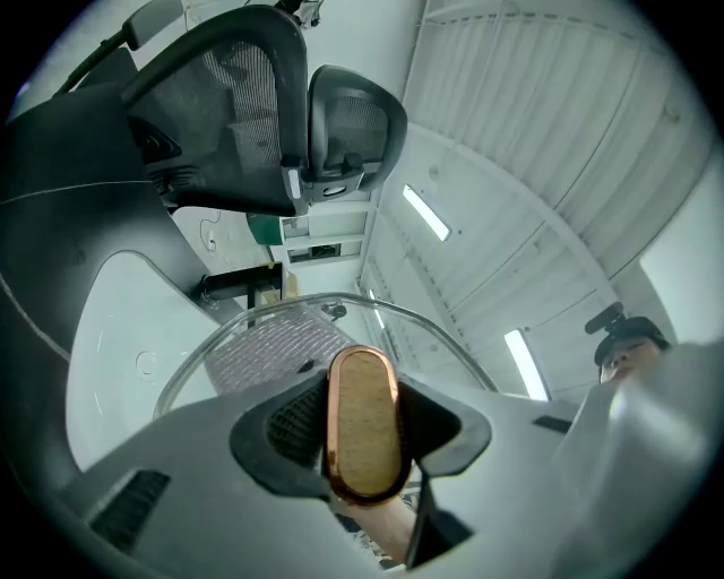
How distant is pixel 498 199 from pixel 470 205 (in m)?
0.39

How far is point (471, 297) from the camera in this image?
2.04 meters

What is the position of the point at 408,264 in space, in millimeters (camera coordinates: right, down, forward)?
(855, -439, 3123)

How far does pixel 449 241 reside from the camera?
7.269ft

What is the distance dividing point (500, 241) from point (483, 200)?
501 millimetres

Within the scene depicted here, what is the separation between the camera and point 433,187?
87.89 inches

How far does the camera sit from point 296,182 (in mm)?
267

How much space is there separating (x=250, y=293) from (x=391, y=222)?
3.64m

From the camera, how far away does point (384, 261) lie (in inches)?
171.77

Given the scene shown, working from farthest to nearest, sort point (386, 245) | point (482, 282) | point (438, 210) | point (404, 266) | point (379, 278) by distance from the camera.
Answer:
1. point (379, 278)
2. point (386, 245)
3. point (404, 266)
4. point (438, 210)
5. point (482, 282)

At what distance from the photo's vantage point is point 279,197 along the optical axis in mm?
376

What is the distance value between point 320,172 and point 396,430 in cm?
35.4

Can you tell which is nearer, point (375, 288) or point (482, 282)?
point (482, 282)

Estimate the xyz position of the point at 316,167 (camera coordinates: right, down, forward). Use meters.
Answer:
(-0.082, -0.207, 0.254)

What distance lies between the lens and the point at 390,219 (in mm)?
3570

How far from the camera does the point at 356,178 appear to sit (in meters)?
0.29

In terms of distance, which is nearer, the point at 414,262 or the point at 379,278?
the point at 414,262
